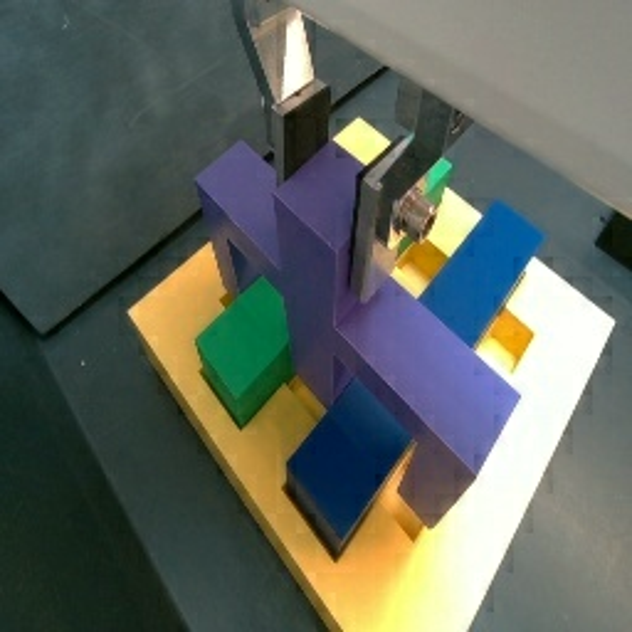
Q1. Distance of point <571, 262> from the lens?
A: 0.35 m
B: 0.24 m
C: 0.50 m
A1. A

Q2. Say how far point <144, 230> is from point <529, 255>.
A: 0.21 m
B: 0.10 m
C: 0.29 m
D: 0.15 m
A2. C

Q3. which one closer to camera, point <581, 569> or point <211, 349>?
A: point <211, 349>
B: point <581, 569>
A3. A

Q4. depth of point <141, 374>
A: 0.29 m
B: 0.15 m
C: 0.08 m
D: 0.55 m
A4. A

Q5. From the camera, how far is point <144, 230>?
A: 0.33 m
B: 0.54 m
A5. A

